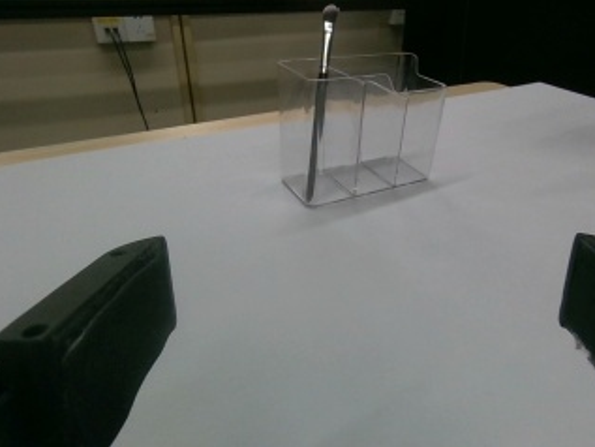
How far from the camera would you say the spot at x=395, y=380 is in m? Just the number.

0.195

What is the depth value of the spot at x=256, y=312 in m? Just the number.

0.233

Please compute the straight-line distance between the spot at x=209, y=190 and the spot at x=211, y=348. Report lengths in m. Just the number.

0.169

From where this photo was taken, how far away is the spot at x=391, y=168 in m? Just the number.

0.339

What's the z-distance of the spot at x=211, y=348 from the camera in m? Just the number.

0.213

Measure the straight-line distance from the spot at x=100, y=70 to the spot at x=391, y=168. Report lengths in m. Just the number.

1.278

Compared to the spot at x=209, y=190, how much farther from the lens is the spot at x=100, y=70 in m? Just the number.

0.968

What's the depth of the spot at x=14, y=203 in this frame in m? Just the number.

0.335

